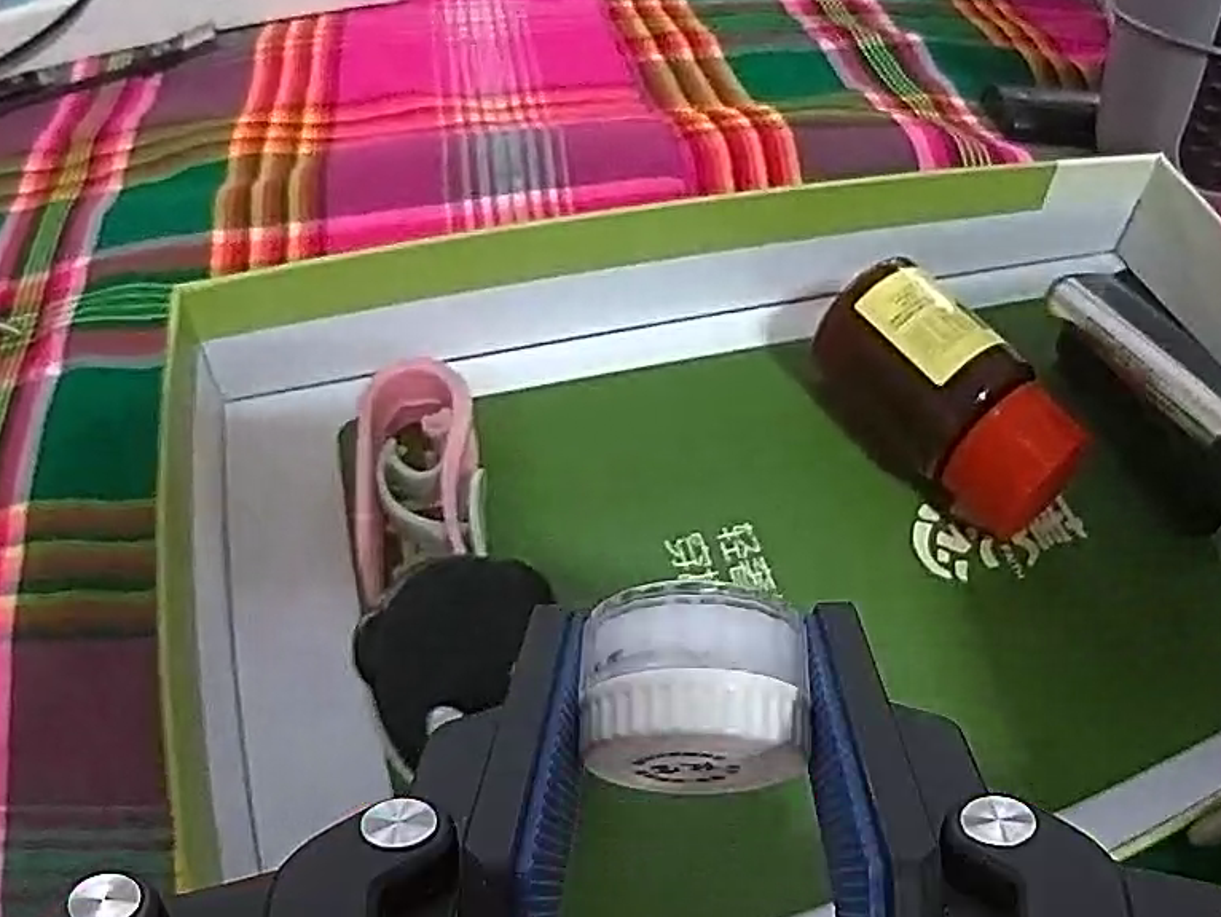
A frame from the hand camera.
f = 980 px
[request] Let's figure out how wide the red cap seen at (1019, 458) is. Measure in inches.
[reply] 1.1 inches.
